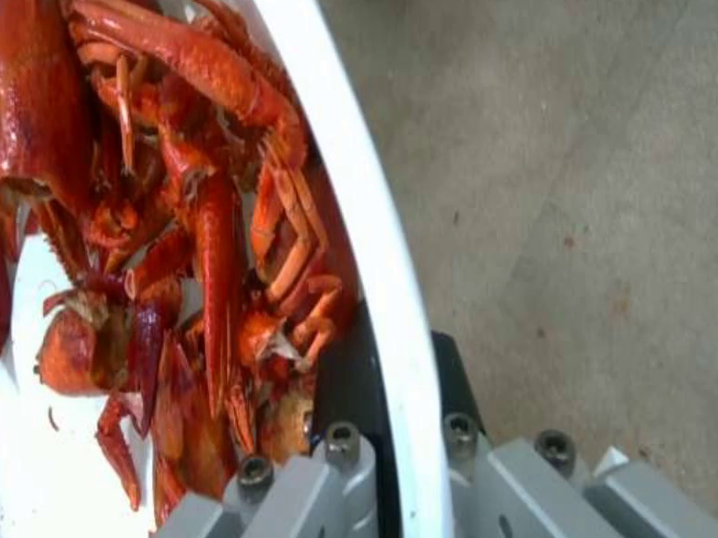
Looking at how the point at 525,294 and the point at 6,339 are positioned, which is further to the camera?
the point at 525,294

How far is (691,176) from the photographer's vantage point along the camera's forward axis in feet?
2.097

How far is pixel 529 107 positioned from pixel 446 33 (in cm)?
15.3

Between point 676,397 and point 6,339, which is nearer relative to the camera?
point 6,339

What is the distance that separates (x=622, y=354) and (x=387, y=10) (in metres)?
0.539

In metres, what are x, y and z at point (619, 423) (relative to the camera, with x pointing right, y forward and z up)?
(0.401, 0.695, -0.179)

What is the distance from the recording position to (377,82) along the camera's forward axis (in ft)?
2.450

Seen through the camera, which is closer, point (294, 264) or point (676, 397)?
point (294, 264)

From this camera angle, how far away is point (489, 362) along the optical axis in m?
0.737

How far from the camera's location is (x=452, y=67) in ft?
2.337

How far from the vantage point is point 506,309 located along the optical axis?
2.367ft

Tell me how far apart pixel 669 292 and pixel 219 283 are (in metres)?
0.725

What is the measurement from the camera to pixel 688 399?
672mm

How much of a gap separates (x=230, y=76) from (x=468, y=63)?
2.149 feet

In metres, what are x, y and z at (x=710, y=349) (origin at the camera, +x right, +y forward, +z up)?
(0.507, 0.659, -0.088)

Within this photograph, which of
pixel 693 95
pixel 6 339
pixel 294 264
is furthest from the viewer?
pixel 693 95

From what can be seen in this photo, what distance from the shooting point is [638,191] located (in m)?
0.658

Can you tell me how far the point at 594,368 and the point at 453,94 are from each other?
1.259 feet

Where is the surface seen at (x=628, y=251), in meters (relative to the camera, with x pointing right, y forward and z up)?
(0.393, 0.668, 0.019)

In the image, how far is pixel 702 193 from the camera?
25.14 inches

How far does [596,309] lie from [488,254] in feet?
0.557

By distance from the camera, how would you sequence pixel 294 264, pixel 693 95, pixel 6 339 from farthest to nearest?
pixel 693 95 → pixel 6 339 → pixel 294 264

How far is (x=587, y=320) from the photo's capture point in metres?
0.691
